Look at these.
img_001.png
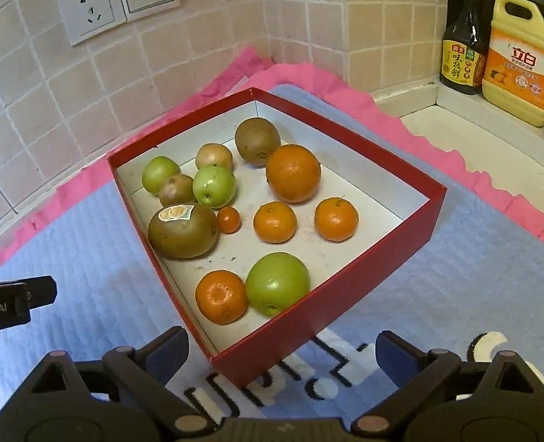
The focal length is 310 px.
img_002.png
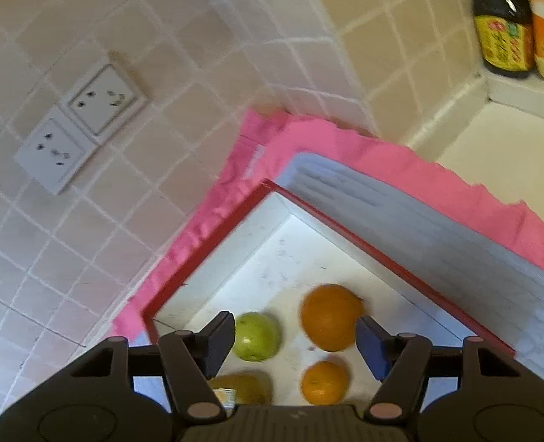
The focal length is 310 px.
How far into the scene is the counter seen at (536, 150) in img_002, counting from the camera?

29.1 centimeters

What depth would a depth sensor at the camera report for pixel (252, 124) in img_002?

45.2 centimeters

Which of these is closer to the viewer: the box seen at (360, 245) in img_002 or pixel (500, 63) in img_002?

the box seen at (360, 245) in img_002

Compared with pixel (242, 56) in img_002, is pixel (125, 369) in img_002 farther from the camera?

no

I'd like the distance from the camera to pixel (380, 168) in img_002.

32.4 centimeters

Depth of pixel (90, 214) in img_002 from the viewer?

39.9 centimeters

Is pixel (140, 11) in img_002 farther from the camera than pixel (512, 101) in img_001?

no

